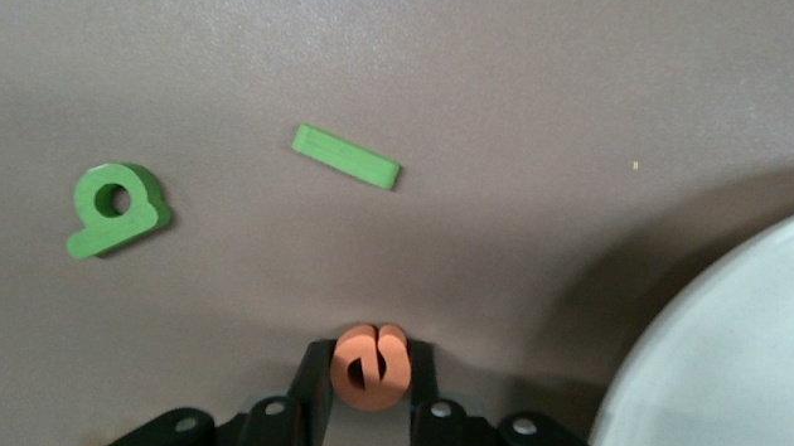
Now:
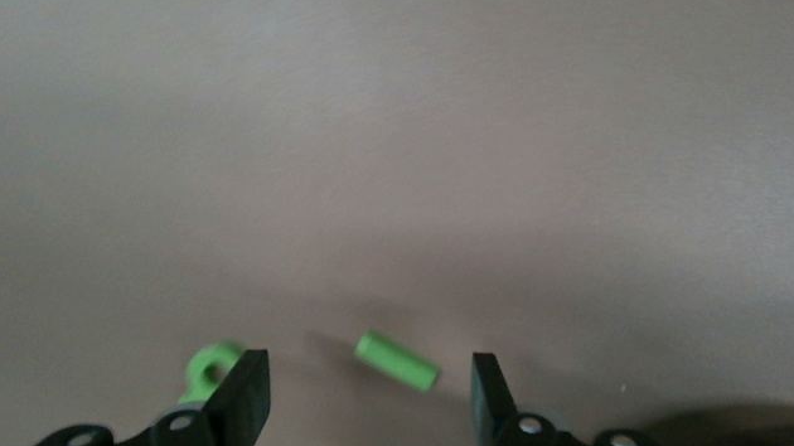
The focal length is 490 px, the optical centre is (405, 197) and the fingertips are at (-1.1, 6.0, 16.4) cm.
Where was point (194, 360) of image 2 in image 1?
[84, 181]
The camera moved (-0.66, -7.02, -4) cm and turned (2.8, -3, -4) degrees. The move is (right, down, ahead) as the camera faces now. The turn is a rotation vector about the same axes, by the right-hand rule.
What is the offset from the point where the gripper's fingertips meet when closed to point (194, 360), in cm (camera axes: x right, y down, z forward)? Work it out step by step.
Same point in image 1: (84, 181)
Lens distortion: small
With the camera's turn undone = (84, 181) rotated by (-2.8, 3, 4) degrees = (121, 184)
Disparity in y = 184 - 360 = -176 px
Pixels from centre = 184 - 197 = -13 px
Depth = (focal length × move down - pixels from centre × move ahead) / disparity = (490 × (-7.02) - (-13) × (-4)) / (-176) = (-3439.8 - 52) / (-176) = -3491.8 / (-176) = 19.8 cm
Right of the camera = (x - centre x) × depth / focal length = (194 - 405) × 19.8 / 490 = -8.5 cm
Down from the camera = (y - centre y) × depth / focal length = (360 - 197) × 19.8 / 490 = 6.6 cm
From the fingertips = (right, down, depth) - fingertips = (-8.5, 6.6, 19.8) - (-1.1, 6.0, 16.4) = (-7.4, 0.6, 3.4) cm
Between the fingers? no
